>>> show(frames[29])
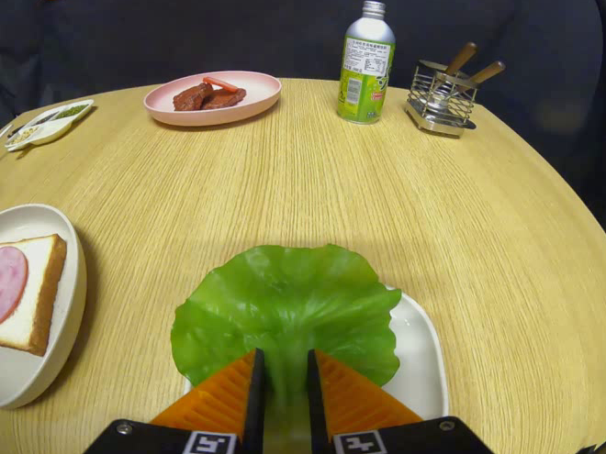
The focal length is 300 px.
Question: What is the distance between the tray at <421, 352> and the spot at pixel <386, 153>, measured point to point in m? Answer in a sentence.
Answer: A straight line from the tray at <421, 352> to the spot at pixel <386, 153> would be 0.264 m long.

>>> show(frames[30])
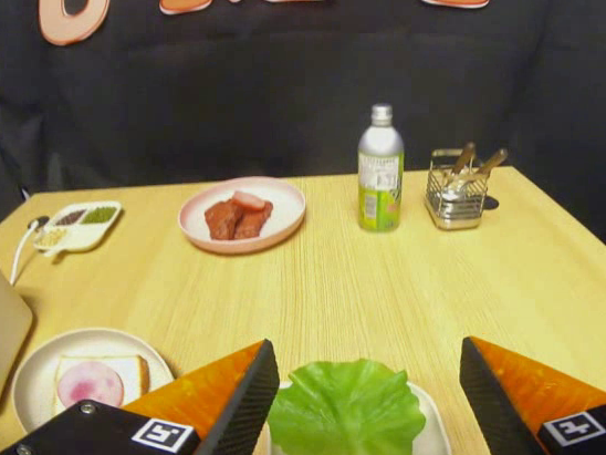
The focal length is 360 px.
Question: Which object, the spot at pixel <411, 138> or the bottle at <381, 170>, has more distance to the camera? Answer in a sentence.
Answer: From the camera's viewpoint, the farther of the spot at pixel <411, 138> and the bottle at <381, 170> is the spot at pixel <411, 138>.

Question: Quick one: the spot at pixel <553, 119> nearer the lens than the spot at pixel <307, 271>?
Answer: nope

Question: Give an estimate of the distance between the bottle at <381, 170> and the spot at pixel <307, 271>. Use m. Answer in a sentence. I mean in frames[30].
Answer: The straight-line distance between the bottle at <381, 170> and the spot at pixel <307, 271> is 0.176 m.

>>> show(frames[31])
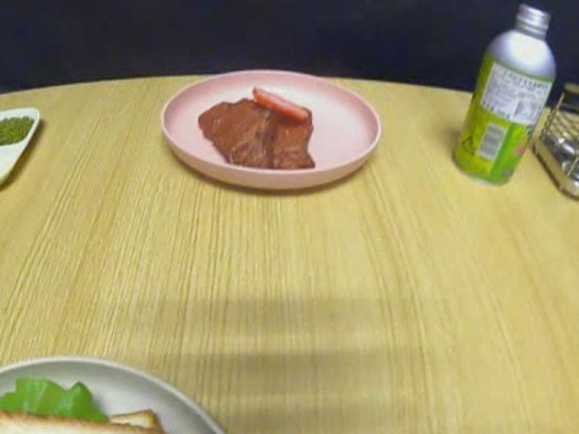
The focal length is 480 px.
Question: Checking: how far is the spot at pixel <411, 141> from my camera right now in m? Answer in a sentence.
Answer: The spot at pixel <411, 141> is at a depth of 0.493 m.

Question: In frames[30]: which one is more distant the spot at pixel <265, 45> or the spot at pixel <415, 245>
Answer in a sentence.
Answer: Measured from the camera, the farther of the spot at pixel <265, 45> and the spot at pixel <415, 245> is the spot at pixel <265, 45>.

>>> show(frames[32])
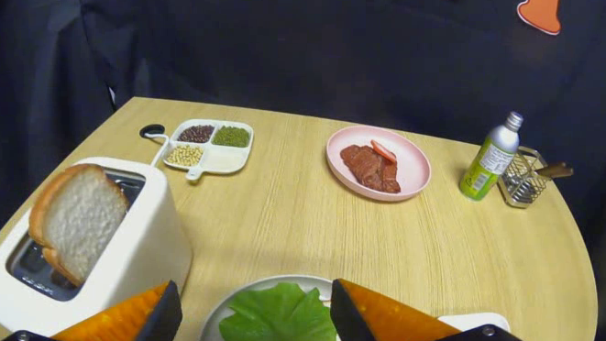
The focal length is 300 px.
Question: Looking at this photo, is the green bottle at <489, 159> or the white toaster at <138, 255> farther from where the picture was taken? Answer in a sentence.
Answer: Comparing the white toaster at <138, 255> and the green bottle at <489, 159>, the more distant object is the green bottle.

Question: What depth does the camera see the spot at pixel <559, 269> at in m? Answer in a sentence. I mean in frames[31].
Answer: Along the camera's viewing axis, the spot at pixel <559, 269> is 0.357 m out.

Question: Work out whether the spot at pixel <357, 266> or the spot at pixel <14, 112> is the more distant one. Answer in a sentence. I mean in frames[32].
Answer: Between the spot at pixel <14, 112> and the spot at pixel <357, 266>, the one that lies farther from the camera is the spot at pixel <14, 112>.

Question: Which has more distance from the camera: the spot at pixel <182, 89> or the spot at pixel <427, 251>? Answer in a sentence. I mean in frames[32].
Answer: For the spot at pixel <427, 251> versus the spot at pixel <182, 89>, the deeper object is the spot at pixel <182, 89>.

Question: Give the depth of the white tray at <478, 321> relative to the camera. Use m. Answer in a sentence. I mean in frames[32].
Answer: Seen from the camera, the white tray at <478, 321> lies at a depth of 0.301 m.

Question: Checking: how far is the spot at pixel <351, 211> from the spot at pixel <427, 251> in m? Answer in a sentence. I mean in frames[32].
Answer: The distance from the spot at pixel <351, 211> to the spot at pixel <427, 251> is 0.138 m.

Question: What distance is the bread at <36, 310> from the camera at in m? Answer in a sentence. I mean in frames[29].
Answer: Along the camera's viewing axis, the bread at <36, 310> is 0.128 m out.

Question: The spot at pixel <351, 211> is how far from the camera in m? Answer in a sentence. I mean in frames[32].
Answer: Measured from the camera, the spot at pixel <351, 211> is 0.455 m away.

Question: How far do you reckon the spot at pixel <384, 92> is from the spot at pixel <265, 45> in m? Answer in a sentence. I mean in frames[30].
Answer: Between the spot at pixel <384, 92> and the spot at pixel <265, 45>, the distance is 0.258 m.

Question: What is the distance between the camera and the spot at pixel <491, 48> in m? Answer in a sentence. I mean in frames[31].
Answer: Seen from the camera, the spot at pixel <491, 48> lies at a depth of 0.361 m.

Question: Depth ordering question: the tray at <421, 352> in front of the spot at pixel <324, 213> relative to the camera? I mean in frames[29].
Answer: yep

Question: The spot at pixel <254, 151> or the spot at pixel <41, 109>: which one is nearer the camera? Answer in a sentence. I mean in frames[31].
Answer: Of the spot at pixel <254, 151> and the spot at pixel <41, 109>, the shallower in depth is the spot at pixel <254, 151>.

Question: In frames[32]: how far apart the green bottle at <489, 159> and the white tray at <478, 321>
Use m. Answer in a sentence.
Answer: From the green bottle at <489, 159> to the white tray at <478, 321> it is 0.304 m.

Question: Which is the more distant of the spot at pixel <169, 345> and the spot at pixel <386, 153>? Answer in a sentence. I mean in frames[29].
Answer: Between the spot at pixel <169, 345> and the spot at pixel <386, 153>, the greater distance from the camera belongs to the spot at pixel <386, 153>.

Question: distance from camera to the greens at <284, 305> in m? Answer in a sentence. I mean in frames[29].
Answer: The greens at <284, 305> has a depth from the camera of 0.152 m.

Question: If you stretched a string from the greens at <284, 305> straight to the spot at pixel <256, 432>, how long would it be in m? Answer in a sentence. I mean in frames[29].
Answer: The segment joining the greens at <284, 305> and the spot at pixel <256, 432> has a length of 0.083 m.

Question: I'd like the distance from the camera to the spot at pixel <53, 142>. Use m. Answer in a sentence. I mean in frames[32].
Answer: Measured from the camera, the spot at pixel <53, 142> is 0.657 m away.

